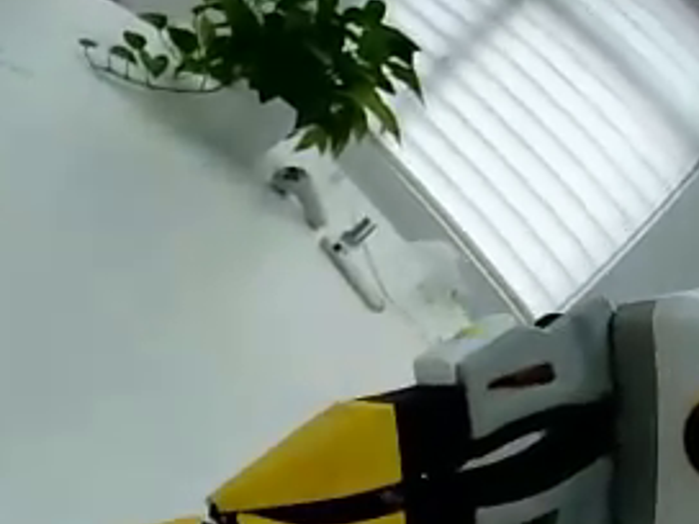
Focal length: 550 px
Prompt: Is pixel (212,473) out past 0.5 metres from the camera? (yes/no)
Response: No.

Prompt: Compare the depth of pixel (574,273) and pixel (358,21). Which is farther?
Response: Pixel (574,273).

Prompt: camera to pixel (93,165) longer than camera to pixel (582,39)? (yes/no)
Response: No.

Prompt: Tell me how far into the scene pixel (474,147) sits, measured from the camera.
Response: 2.47 metres.

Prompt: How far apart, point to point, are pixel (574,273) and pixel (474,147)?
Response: 0.73 metres.

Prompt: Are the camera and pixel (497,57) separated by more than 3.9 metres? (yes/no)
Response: No.

